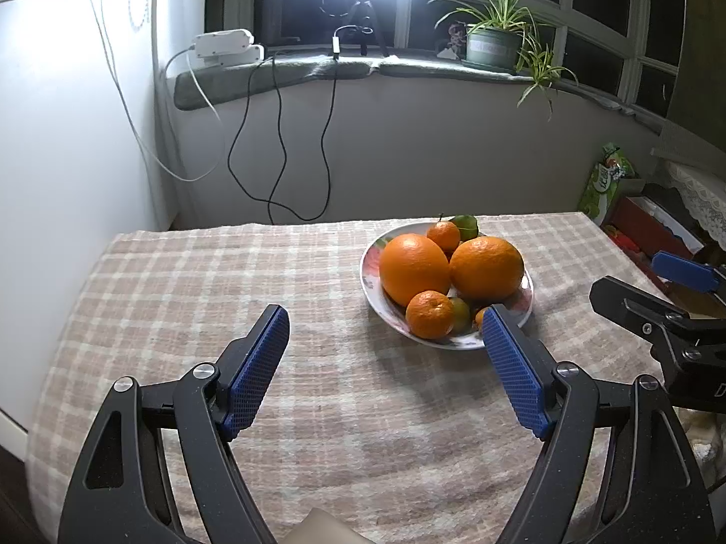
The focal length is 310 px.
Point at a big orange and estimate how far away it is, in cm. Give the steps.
Location: (412, 265)
Opposite edges: (380, 278), (446, 257)
Size in the image = sqrt((446 - 380)**2 + (278 - 257)**2) = 69 px
True size ~ 6.2 cm
Depth = focal length * true size / size in the image = 310 * 6.2 / 69 = 27.9 cm
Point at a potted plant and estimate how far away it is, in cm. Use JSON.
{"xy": [495, 40], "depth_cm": 60.1}
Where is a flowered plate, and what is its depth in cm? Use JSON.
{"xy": [520, 301], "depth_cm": 27.9}
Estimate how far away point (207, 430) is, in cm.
5.0
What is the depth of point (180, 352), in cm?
22.4
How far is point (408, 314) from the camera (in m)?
0.235
